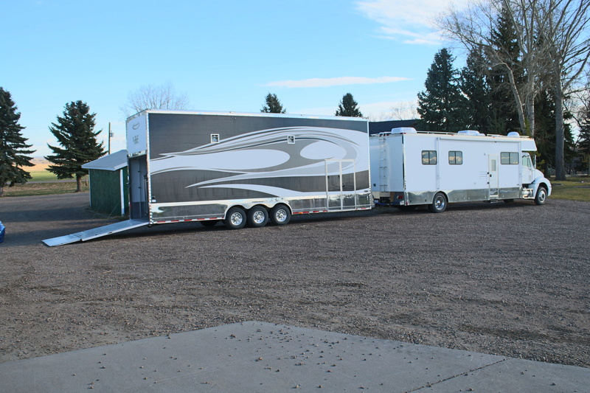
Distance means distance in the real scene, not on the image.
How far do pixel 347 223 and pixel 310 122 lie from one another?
3654mm

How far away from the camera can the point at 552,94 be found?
143 ft

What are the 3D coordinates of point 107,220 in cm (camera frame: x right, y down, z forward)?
(-777, 101, 2039)

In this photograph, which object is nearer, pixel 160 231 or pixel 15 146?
pixel 160 231

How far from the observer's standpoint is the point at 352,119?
17.2m

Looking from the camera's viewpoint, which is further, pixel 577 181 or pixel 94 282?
pixel 577 181

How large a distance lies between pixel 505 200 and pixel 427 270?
16.1m

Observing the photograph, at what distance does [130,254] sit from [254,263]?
11.1 ft

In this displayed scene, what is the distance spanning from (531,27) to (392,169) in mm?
22199

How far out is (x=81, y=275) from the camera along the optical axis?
897 centimetres

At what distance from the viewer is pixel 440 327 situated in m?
5.48

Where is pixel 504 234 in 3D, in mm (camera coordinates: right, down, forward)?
(5449, 980, 12828)

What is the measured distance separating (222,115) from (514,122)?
121 feet

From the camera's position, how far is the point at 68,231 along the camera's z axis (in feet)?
55.6

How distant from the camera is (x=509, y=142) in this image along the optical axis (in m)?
21.6

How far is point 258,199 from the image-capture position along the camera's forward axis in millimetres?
15719

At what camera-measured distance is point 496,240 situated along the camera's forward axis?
11727 mm

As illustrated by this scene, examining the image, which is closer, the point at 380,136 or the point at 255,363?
the point at 255,363

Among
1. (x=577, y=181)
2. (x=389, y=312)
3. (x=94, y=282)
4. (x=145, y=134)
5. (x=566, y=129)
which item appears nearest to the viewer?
(x=389, y=312)

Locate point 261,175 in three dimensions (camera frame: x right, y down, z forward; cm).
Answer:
(-107, -68, 1573)

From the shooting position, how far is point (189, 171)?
1448 cm

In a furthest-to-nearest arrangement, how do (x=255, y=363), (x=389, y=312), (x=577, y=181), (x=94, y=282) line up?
1. (x=577, y=181)
2. (x=94, y=282)
3. (x=389, y=312)
4. (x=255, y=363)

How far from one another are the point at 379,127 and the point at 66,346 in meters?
46.5
